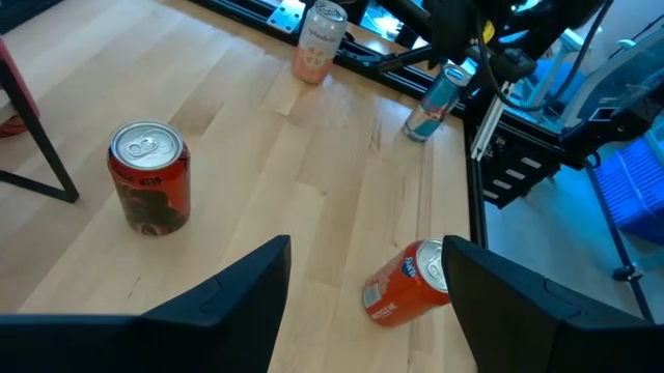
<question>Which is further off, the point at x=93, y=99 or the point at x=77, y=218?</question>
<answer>The point at x=93, y=99 sits farther back.</answer>
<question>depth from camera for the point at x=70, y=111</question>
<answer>Estimated at 16.4 inches.</answer>
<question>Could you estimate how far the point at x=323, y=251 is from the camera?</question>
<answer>The point at x=323, y=251 sits about 16.7 inches away.</answer>
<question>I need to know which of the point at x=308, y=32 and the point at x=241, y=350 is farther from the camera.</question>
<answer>I'd go with the point at x=308, y=32.</answer>
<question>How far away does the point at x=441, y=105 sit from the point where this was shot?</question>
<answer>Depth: 21.2 inches.</answer>
